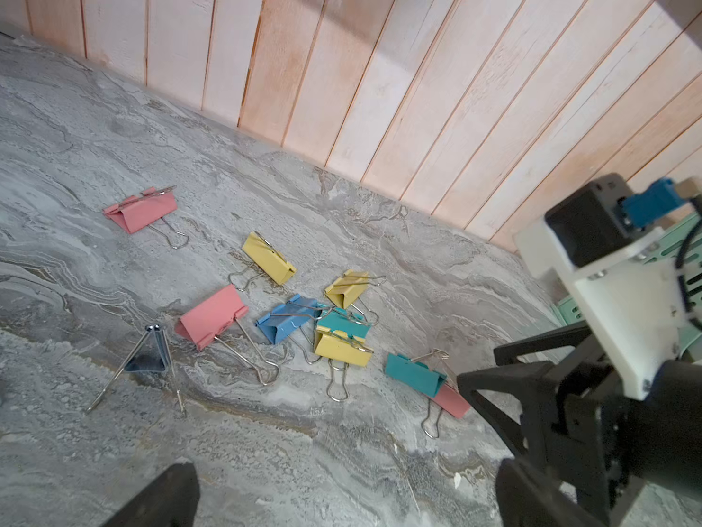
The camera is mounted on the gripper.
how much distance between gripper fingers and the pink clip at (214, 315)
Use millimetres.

It measures 179 mm.

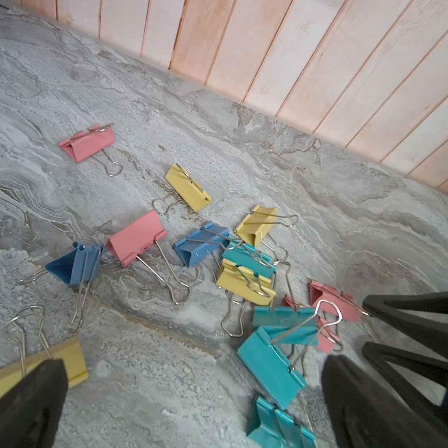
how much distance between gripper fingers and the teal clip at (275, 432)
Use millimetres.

It measures 140 mm.

